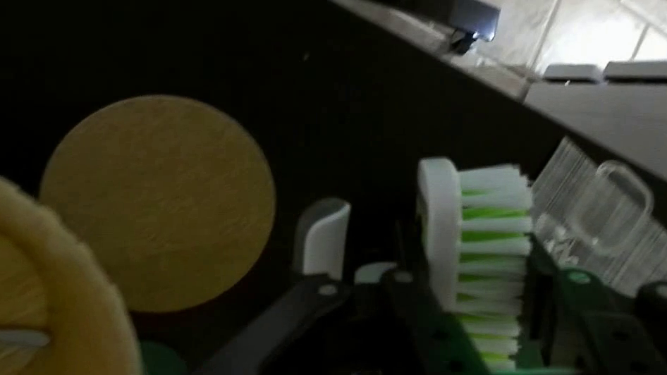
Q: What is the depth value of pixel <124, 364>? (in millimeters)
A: about 312 millimeters
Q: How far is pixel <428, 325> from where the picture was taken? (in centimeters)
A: about 9.8 centimeters
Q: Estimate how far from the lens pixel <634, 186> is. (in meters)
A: about 0.553 meters
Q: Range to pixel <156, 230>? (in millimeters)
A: about 442 millimeters
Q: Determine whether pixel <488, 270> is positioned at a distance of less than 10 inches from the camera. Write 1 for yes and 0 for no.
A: 1
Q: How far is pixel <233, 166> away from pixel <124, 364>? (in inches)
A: about 7.3 inches
